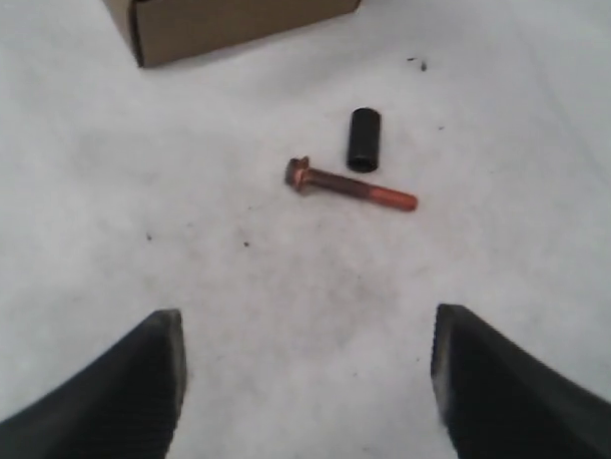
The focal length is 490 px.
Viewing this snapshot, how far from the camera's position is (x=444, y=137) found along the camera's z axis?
0.992 feet

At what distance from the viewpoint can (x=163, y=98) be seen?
0.266m

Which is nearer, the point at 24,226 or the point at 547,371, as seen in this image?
the point at 547,371

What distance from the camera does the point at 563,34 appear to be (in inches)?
14.17

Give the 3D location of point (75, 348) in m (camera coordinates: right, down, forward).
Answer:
(-0.100, 0.051, 0.215)

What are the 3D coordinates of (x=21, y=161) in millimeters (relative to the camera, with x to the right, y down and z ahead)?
(-138, -33, 237)

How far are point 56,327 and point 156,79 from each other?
13.9 centimetres

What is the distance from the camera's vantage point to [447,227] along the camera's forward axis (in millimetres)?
280

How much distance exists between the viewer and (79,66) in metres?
0.261

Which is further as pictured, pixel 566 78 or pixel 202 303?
pixel 566 78

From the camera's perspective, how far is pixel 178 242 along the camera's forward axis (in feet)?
0.793

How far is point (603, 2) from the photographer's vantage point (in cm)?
38.4

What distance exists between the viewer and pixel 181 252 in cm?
24.0

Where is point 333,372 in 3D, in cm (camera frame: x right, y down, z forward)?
(1.3, 6.8, 23.8)

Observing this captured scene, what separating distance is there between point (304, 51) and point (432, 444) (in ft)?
0.748

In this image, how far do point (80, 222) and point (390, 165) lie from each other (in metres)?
0.169

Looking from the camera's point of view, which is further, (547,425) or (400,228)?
(400,228)

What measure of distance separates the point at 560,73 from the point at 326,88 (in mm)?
175

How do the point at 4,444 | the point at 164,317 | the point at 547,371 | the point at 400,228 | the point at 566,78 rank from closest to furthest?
the point at 4,444 → the point at 547,371 → the point at 164,317 → the point at 400,228 → the point at 566,78

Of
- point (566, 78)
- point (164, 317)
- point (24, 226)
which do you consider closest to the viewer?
point (164, 317)

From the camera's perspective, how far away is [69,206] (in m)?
0.235

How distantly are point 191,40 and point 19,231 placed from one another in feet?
0.429

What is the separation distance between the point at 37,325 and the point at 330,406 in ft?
0.443
